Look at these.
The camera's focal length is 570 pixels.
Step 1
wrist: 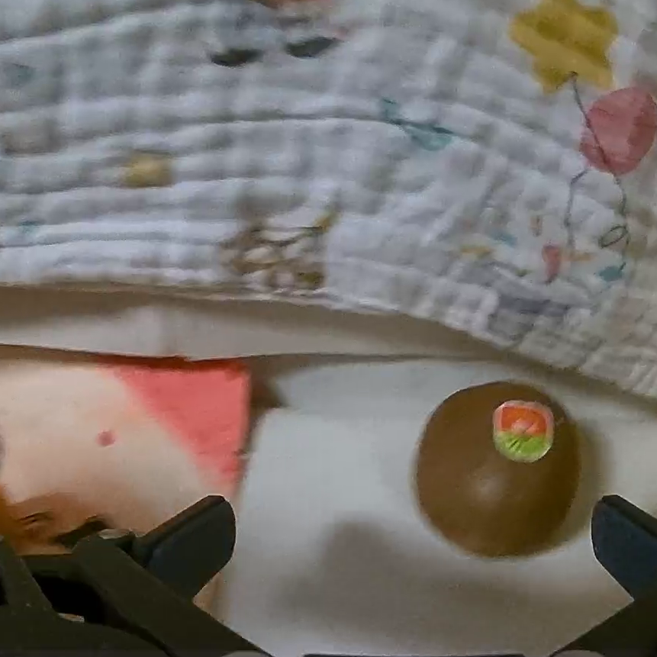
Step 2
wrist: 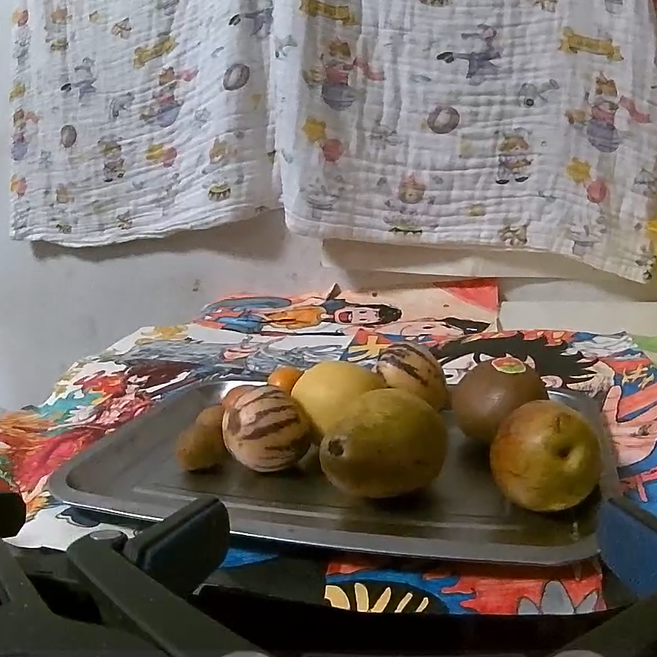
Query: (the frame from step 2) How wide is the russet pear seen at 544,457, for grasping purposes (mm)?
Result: roughly 51 mm
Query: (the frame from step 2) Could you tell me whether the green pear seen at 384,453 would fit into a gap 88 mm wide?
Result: yep
